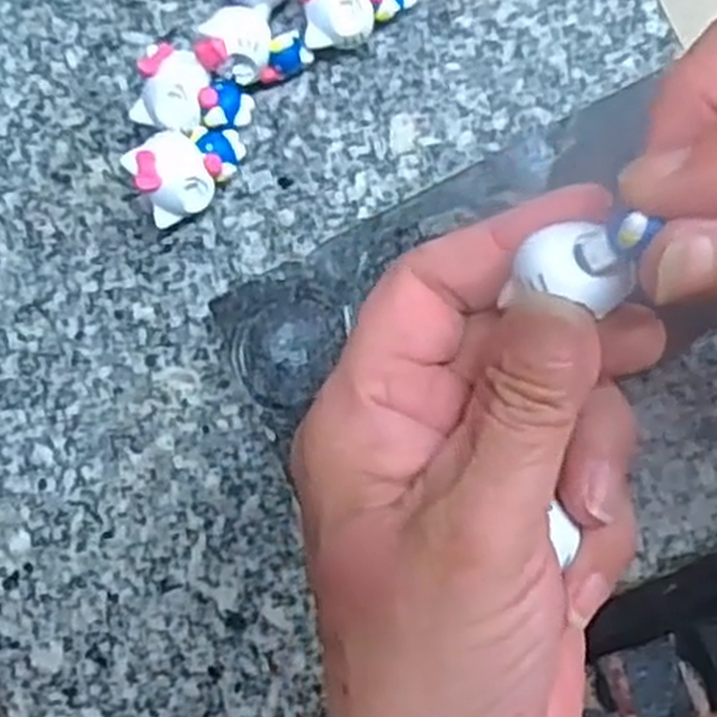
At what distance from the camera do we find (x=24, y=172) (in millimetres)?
328

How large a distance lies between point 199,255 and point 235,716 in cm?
14.4

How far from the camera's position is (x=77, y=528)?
31.4cm

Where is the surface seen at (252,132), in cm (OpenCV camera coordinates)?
(-3.3, -7.2, 31.4)

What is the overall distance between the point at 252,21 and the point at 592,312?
0.159m

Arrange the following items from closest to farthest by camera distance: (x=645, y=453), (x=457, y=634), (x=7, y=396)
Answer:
(x=457, y=634) → (x=645, y=453) → (x=7, y=396)

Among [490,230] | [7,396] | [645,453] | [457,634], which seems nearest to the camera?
[457,634]

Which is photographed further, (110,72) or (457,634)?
(110,72)

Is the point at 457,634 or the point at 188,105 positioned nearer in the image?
the point at 457,634

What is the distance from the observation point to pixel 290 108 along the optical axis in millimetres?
313

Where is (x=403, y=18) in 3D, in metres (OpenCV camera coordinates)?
(0.014, -0.107, 0.308)

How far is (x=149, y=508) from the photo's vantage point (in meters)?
0.310

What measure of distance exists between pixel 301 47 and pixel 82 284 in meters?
0.103

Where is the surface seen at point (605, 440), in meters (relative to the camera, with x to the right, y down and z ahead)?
(0.056, 0.018, 0.216)

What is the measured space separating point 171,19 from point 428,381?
0.587 feet

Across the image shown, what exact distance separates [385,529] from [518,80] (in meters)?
0.167

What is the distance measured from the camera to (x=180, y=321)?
1.029ft

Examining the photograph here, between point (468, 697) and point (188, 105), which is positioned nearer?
point (468, 697)

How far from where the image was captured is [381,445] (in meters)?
0.202

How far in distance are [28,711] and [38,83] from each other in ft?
0.668

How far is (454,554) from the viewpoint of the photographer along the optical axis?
186mm

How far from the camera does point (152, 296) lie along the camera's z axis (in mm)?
316

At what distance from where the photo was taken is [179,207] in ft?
0.986
